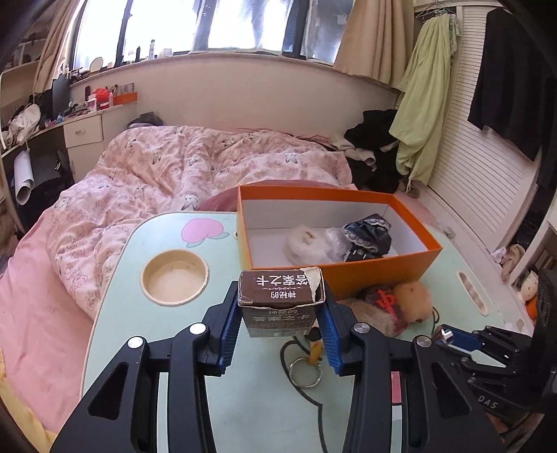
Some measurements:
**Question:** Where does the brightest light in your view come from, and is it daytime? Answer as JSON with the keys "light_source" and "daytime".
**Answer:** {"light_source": "windows", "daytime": true}

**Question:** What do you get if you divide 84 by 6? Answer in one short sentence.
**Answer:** 84 divided by 6 is 14.

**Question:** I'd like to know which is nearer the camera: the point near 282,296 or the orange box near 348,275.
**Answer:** The point near 282,296.

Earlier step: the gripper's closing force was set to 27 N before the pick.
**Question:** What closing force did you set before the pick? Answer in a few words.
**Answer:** 27 N

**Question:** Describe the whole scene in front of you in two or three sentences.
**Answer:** My dark gripper fingers are holding a small brown box with light lettering above a pale green table. On the table is an open orange-and-white box with a few items inside, with more objects lying beside it. Behind the table are a bed with pink bedding, a curved row of windows, and clothes hanging on the right.

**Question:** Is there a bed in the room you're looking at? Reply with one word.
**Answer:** Yes

